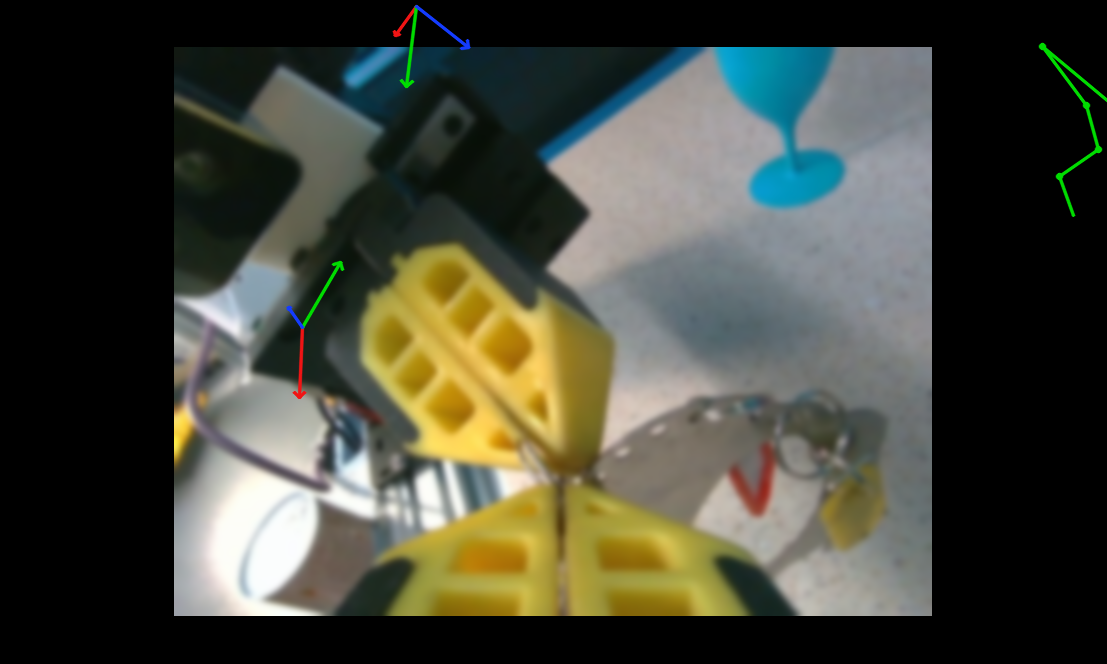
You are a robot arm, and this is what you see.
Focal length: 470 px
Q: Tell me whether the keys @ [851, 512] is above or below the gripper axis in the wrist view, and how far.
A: down by 0.025 meters
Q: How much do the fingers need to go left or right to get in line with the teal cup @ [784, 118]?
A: right by 0.173 meters
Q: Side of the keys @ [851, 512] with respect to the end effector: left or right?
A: right
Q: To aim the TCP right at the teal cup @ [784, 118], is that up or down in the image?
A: up
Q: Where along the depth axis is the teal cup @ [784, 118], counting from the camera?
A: 0.352 meters
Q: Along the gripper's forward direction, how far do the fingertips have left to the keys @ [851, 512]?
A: 0.022 meters
